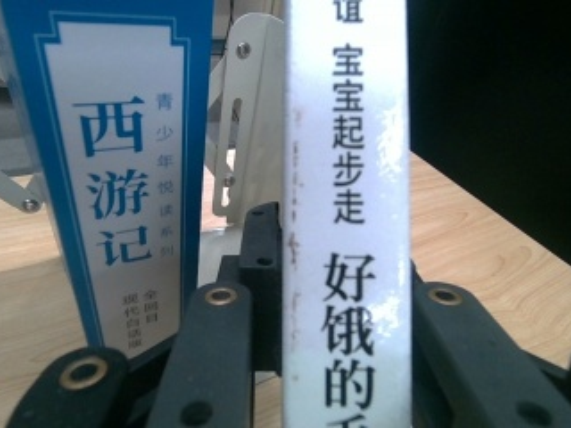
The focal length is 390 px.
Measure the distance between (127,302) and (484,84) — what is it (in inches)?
44.94

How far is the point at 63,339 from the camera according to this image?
0.224 m

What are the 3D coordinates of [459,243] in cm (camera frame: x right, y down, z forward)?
(17.0, 2.9, 38.5)

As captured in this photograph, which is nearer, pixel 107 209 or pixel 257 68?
pixel 107 209

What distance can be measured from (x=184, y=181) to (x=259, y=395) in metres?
0.182

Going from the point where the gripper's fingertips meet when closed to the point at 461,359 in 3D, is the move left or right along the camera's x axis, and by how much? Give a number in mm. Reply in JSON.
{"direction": "right", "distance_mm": 21}

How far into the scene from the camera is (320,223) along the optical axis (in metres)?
0.061

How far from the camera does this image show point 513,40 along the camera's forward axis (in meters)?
0.946

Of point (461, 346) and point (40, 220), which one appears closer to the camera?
point (461, 346)

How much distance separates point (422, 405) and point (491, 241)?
0.380 metres

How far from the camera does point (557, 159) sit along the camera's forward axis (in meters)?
0.844

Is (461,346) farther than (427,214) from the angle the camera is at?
No

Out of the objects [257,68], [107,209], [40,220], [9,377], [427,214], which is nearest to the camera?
[107,209]

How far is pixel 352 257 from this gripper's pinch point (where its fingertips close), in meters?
0.051

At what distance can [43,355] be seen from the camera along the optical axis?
0.214 metres

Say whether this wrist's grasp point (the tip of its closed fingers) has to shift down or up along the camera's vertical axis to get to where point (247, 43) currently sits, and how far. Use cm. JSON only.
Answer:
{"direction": "up", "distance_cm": 11.3}

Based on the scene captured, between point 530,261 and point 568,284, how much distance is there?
35 millimetres

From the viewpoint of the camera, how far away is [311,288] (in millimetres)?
62

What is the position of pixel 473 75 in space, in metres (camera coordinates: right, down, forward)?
(0.505, -0.372, 1.054)

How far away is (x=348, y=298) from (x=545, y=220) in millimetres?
987

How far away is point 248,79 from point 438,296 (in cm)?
21.3

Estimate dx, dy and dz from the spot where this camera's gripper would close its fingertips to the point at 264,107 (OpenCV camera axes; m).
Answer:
(-0.020, -0.078, 0.148)

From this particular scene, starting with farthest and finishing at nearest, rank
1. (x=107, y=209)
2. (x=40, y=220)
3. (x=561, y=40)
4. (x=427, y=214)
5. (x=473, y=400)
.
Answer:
(x=561, y=40) > (x=427, y=214) > (x=40, y=220) > (x=107, y=209) > (x=473, y=400)

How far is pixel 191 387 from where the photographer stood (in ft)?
0.174

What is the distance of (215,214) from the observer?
0.320m

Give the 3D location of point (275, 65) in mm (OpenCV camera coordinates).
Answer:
(-6, -94, 242)

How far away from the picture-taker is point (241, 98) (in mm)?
261
